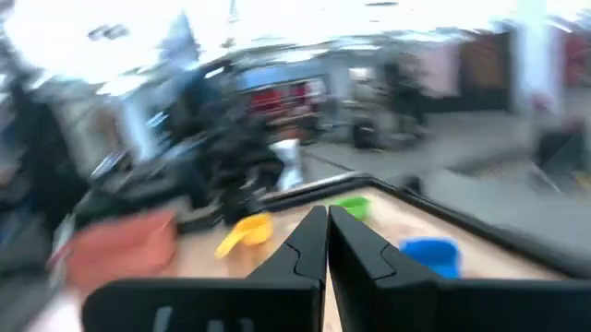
Q1. What's the depth to the spot at x=415, y=22, in m?
A1. 4.23 meters

Q2. The spot at x=173, y=262 vs the spot at x=349, y=34: is the first one farther from the camera? True or false?
A2. false

Q3. Please tell me the depth of the spot at x=369, y=85 as seen from the camera. Answer in m.
A3. 4.89 meters

Q4. How much farther from the camera is the spot at x=531, y=252 than the spot at x=337, y=209, in m?
A4. 0.30 meters

Q5. How far would I have to move to get from the spot at x=531, y=252 to the spot at x=527, y=156 in a straight line, in m?
A5. 3.69 meters

Q6. How far back from the lens is the spot at x=527, y=156, in m?
A6. 3.32 meters

